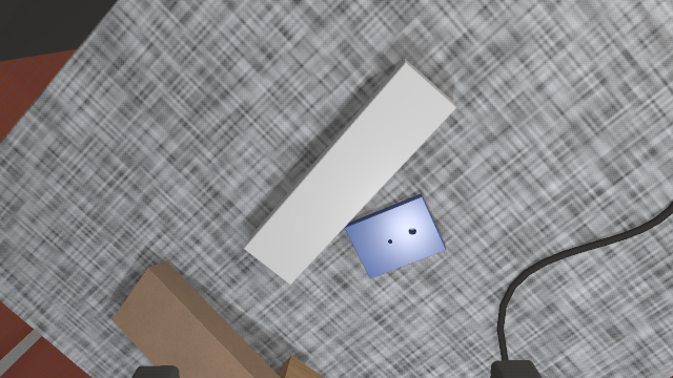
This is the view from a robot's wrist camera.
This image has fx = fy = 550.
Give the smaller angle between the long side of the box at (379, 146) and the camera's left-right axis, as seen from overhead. 50°
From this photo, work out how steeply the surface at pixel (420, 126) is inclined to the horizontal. 0°
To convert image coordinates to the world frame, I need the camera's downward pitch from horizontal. 70°
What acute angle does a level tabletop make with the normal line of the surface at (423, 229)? 90°
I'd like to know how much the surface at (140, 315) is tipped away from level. 19°
